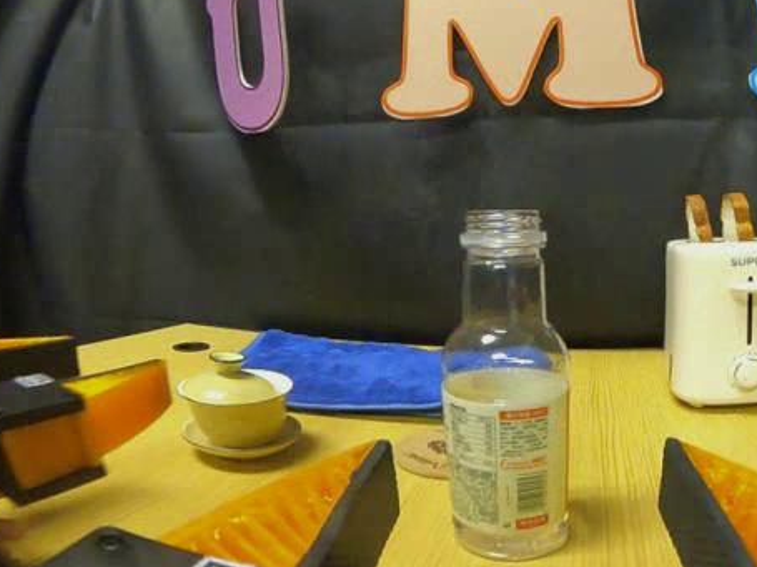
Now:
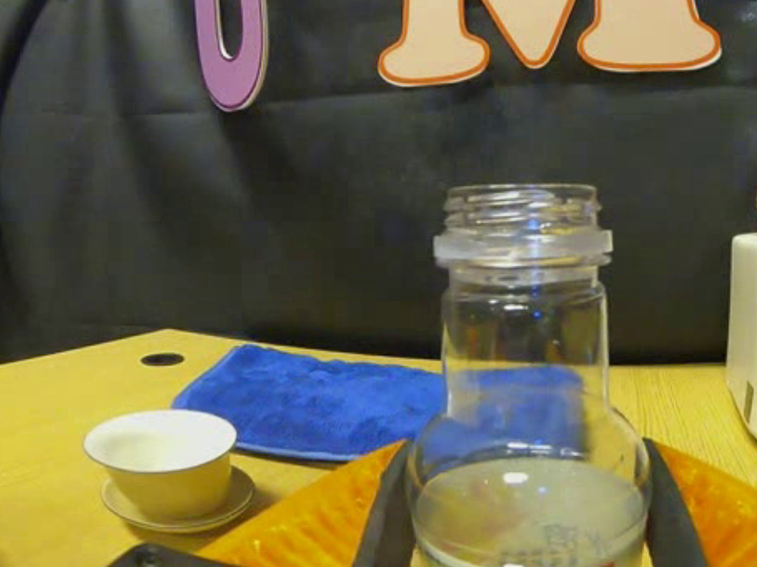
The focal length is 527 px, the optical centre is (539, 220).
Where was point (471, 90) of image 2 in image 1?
[458, 122]
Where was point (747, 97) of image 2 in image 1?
[684, 127]
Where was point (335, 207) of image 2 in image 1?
[343, 216]
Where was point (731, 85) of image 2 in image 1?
[670, 117]
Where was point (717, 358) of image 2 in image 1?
[658, 341]
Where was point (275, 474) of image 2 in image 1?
[311, 421]
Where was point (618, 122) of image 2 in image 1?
[576, 149]
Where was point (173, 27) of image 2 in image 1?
[193, 54]
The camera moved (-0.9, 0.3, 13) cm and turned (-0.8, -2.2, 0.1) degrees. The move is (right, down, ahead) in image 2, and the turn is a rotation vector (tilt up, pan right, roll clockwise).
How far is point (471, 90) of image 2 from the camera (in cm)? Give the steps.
Same point in image 1: (458, 122)
Lens distortion: too large to triangulate
Depth by eye ≈ 54.9 cm
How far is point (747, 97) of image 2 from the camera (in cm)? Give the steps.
Same point in image 1: (684, 127)
Lens distortion: too large to triangulate
Depth by eye ≈ 50.9 cm
